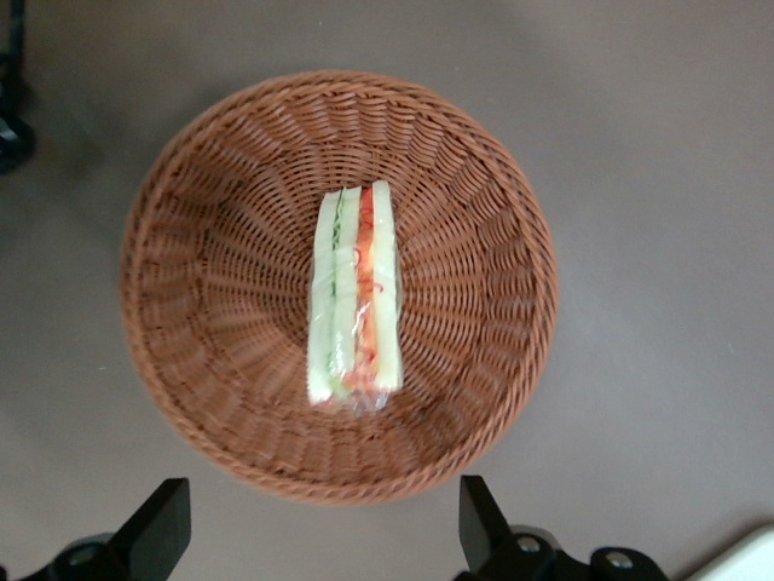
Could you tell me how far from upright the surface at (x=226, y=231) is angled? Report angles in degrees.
65 deg

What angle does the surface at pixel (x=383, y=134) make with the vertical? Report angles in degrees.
43 deg

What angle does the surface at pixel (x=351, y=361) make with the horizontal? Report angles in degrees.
12 deg

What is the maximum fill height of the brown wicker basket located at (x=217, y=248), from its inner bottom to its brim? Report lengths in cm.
4.9 centimeters

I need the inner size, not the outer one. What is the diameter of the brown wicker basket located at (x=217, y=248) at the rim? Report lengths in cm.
26.2 centimeters

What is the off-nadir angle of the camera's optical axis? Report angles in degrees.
8 deg

